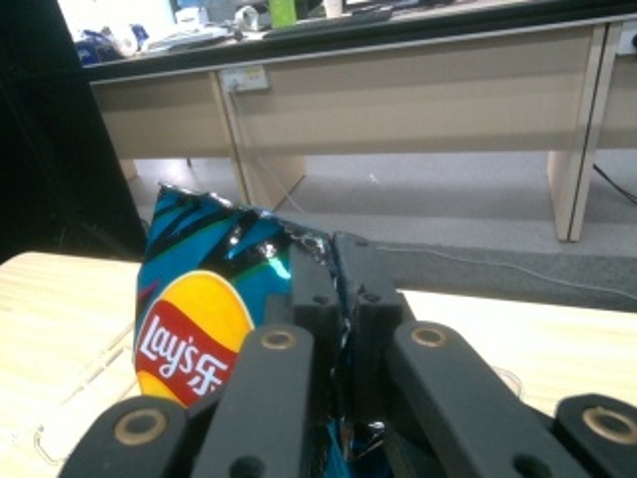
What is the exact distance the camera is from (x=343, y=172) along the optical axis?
7.456ft

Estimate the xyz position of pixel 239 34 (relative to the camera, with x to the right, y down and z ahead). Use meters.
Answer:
(-0.303, -0.782, 1.637)

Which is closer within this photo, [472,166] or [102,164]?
[102,164]

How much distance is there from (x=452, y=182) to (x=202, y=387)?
2.037 metres

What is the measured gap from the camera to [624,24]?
113.9cm

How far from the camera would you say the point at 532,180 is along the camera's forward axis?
1937 millimetres

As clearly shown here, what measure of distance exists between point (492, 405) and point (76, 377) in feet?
1.365

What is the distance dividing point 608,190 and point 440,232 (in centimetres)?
69.9

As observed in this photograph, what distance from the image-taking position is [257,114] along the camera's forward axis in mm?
1597

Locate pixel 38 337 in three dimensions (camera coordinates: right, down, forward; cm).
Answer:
(-29.5, 10.4, 43.3)

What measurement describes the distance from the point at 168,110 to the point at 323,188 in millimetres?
817

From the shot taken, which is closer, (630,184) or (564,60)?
(564,60)

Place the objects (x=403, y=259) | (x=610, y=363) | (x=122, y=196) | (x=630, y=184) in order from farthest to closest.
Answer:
(x=630, y=184), (x=403, y=259), (x=122, y=196), (x=610, y=363)

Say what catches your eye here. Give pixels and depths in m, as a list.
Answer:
- chips bag [192,323]: 0.133 m

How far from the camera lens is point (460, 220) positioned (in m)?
1.743

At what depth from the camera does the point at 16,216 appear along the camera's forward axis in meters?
1.317

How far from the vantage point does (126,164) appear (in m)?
2.632

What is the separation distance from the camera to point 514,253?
4.971 feet
